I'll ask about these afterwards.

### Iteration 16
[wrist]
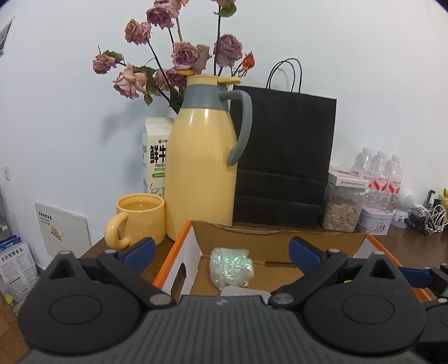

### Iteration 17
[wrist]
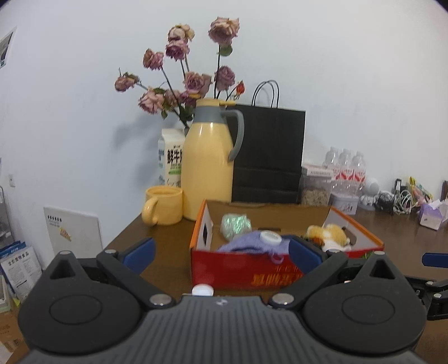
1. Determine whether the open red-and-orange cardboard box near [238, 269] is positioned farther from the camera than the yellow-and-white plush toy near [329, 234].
No
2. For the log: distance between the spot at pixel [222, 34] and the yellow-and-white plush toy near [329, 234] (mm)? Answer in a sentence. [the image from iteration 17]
It's about 494 millimetres.
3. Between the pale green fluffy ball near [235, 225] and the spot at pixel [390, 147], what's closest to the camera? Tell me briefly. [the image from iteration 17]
Should be the pale green fluffy ball near [235, 225].
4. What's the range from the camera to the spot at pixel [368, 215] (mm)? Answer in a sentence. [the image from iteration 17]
It's 644 millimetres away.
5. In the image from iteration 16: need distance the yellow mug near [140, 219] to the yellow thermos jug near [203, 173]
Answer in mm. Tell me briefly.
About 134 millimetres, straight-line.
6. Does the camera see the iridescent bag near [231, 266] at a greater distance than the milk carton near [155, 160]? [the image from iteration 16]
No
